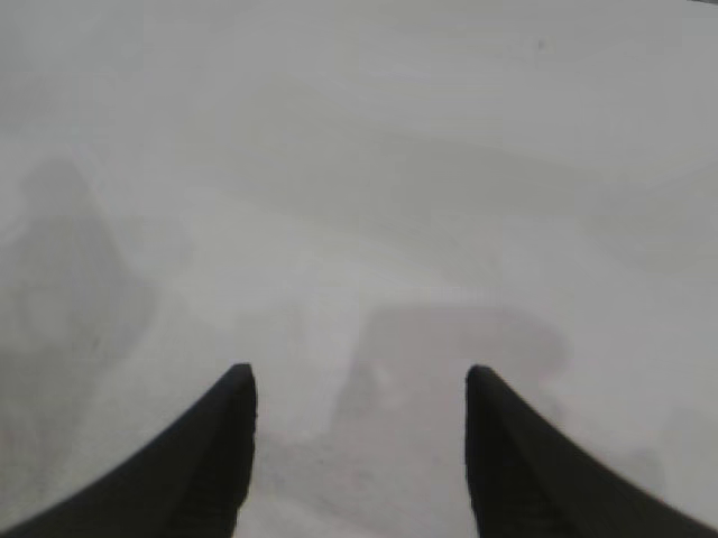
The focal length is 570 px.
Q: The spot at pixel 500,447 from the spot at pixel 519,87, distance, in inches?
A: 8.3 inches
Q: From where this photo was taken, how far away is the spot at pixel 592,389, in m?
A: 0.234 meters
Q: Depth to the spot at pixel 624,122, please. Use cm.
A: 25.6 centimeters
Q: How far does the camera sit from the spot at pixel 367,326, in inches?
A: 10.1 inches
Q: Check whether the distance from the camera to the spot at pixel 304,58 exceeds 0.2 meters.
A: Yes
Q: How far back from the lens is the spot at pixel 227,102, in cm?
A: 29.8 centimeters
